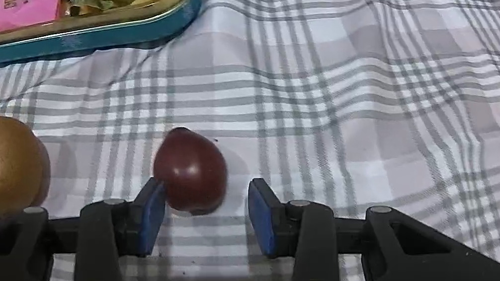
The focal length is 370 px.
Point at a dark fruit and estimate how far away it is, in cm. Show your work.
Location: (192, 168)
Edge pixels: (182, 210), (198, 134)
Span in the image = sqrt((198 - 182)**2 + (210 - 134)**2) = 78 px
True span ~ 3.8 cm
Depth = focal length * true span / span in the image = 370 * 3.8 / 78 = 18.0 cm
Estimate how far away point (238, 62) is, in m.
0.235
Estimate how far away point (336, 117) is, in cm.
20.8
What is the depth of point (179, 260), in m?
0.173
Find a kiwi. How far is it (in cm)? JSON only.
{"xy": [1, 161], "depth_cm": 17.4}
